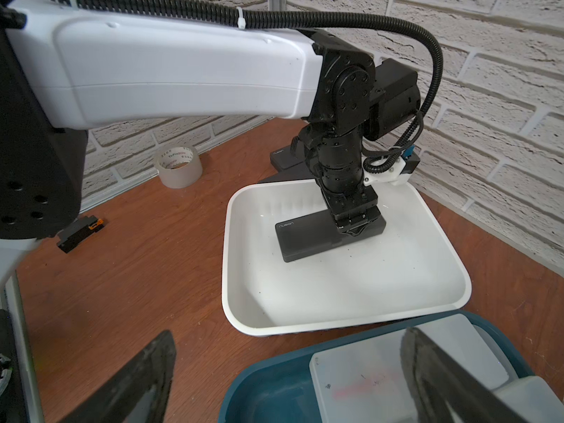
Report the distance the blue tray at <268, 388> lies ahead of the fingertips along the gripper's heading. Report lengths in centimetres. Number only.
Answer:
11
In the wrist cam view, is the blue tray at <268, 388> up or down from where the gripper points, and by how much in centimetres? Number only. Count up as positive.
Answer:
-24
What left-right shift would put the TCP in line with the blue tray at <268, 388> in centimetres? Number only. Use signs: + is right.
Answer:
-3
